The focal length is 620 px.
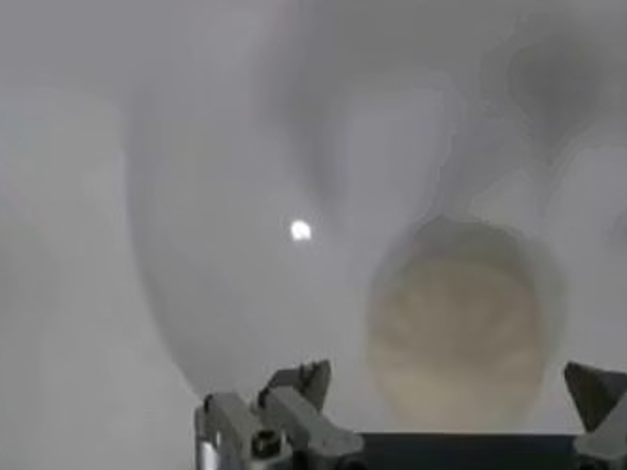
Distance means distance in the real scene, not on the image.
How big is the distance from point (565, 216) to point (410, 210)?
0.234 feet

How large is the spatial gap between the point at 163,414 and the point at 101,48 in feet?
0.572

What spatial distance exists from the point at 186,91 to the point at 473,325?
163 millimetres

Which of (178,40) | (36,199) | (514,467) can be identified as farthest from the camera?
(36,199)

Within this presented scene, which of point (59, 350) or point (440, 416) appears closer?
point (440, 416)

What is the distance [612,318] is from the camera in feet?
0.897

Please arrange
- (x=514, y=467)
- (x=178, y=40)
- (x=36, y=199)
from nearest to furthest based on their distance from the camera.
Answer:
(x=514, y=467) → (x=178, y=40) → (x=36, y=199)

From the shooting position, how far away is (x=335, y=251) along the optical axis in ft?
0.944

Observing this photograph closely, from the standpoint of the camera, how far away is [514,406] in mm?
280

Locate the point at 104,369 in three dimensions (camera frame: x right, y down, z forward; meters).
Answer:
(-0.098, 0.065, 0.320)

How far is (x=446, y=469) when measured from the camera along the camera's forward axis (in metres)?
0.148

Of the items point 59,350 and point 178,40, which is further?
point 59,350

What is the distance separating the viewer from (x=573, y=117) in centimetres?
26.0

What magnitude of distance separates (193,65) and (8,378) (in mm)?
180

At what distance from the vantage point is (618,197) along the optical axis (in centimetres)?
26.3

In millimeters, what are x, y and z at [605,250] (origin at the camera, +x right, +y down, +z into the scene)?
(135, 7, 269)

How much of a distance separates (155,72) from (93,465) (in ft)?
0.645

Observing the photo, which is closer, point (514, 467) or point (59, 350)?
point (514, 467)

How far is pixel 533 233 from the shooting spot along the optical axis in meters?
0.273

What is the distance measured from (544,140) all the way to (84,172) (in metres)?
0.211

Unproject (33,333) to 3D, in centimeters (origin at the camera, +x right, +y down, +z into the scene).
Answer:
(-13.1, 4.7, 32.2)

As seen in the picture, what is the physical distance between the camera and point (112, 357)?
0.319 metres

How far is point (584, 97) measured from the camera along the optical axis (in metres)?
0.257
